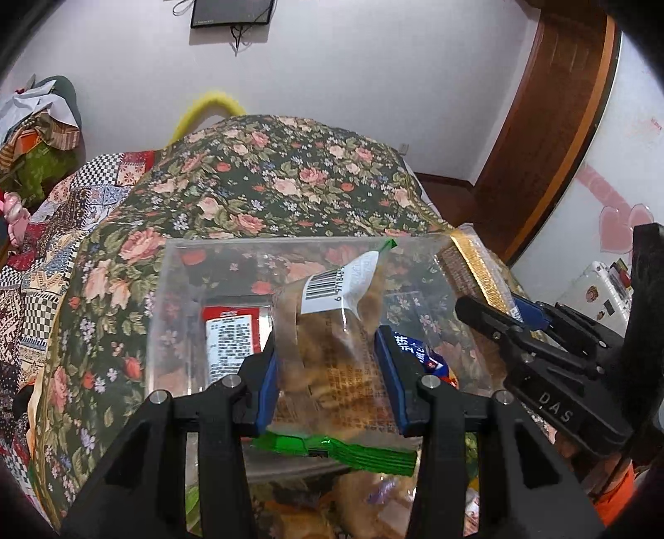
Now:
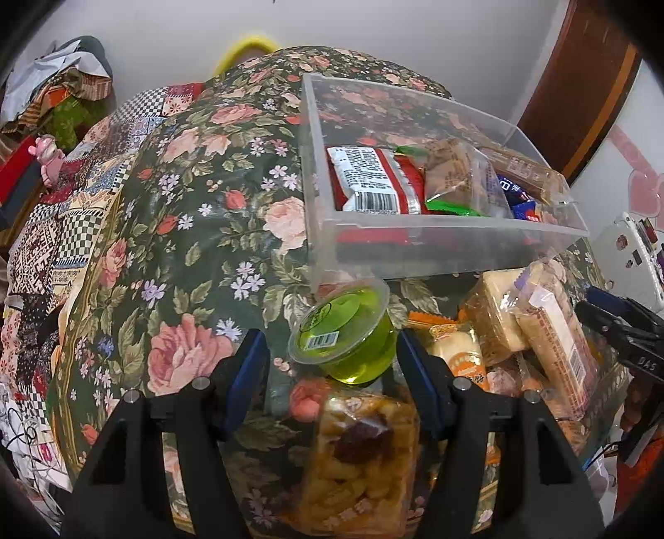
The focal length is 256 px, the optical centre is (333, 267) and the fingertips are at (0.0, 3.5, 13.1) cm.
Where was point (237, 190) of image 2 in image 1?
[134, 357]
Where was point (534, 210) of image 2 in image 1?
[448, 375]
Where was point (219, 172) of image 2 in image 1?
[120, 334]
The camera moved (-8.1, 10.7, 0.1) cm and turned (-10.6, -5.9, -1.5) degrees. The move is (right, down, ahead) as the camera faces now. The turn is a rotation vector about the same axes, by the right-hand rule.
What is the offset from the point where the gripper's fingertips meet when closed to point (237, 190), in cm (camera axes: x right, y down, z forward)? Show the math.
Match in image 1: (134, 357)
Lens distortion: too large to triangulate
Depth ≈ 19.4 cm
Right of the camera ≈ -7.9 cm
Down from the camera ≈ -6.4 cm
From the fingertips = (right, down, depth) - fingertips = (-7.9, -6.4, 19.4) - (0.0, 3.5, 13.1) = (-7.9, -9.9, 6.3) cm
Between the fingers? no
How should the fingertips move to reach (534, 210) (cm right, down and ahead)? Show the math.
Match in image 1: (448, 375)
Lens distortion: too large to triangulate
Depth ≈ 16.6 cm
Right of the camera ≈ 17.4 cm
Down from the camera ≈ -5.0 cm
From the fingertips = (right, down, depth) - fingertips = (17.4, -5.0, 16.6) - (0.0, 3.5, 13.1) = (17.4, -8.5, 3.5) cm
Between the fingers? no
